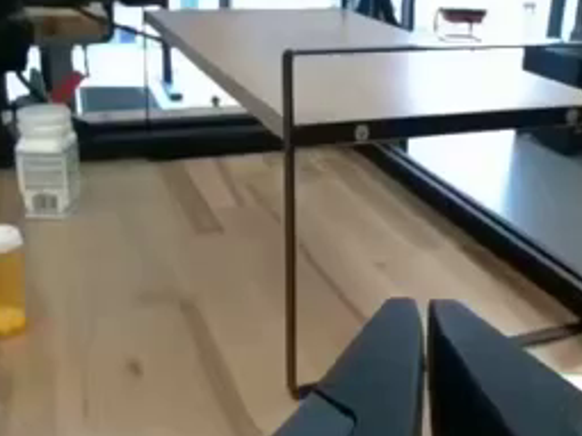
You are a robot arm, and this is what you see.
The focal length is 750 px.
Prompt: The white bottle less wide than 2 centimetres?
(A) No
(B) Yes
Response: (A)

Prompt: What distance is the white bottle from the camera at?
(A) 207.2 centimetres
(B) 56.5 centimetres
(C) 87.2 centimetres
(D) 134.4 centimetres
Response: (B)

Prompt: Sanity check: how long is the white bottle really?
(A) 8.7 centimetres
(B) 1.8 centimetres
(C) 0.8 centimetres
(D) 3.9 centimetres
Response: (A)

